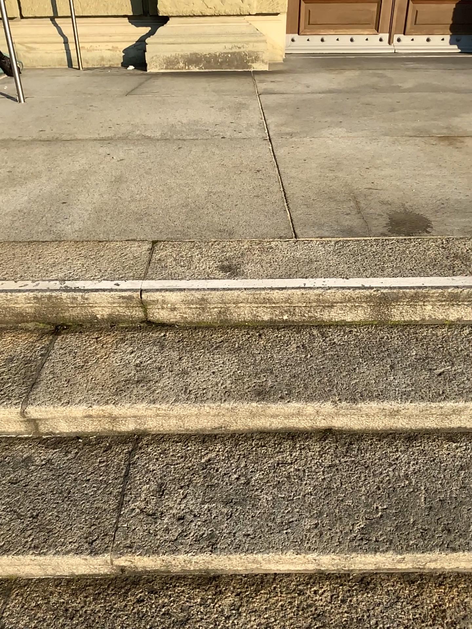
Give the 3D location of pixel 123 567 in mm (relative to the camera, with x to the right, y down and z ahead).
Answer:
(-253, 588, 1180)

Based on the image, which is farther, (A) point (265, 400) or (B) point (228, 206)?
(B) point (228, 206)

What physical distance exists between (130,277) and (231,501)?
2.25 ft

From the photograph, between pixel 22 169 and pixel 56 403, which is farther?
pixel 22 169

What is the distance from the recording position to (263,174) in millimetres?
2330

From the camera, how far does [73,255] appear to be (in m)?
1.65

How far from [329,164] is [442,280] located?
1.15 m

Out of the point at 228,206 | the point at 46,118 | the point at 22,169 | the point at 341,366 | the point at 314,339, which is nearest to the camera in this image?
the point at 341,366

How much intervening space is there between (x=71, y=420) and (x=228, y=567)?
0.54m

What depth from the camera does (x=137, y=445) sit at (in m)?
1.34

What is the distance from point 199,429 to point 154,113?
279cm

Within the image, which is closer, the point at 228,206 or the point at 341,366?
the point at 341,366

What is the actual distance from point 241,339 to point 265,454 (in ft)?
1.11

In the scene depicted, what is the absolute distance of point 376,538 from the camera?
1.10 metres

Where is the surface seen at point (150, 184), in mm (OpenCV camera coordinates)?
(-364, -529, 2236)

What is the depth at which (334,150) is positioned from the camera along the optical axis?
2680 millimetres

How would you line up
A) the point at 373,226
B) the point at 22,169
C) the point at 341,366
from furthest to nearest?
the point at 22,169
the point at 373,226
the point at 341,366

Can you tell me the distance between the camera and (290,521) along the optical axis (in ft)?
3.72

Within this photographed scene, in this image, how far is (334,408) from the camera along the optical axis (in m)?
1.31

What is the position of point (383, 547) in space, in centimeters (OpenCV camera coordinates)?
(31, 50, 110)

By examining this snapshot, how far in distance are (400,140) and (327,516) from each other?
89.9 inches

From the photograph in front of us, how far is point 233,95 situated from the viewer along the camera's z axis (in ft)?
13.5

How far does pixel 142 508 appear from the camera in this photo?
1170 mm
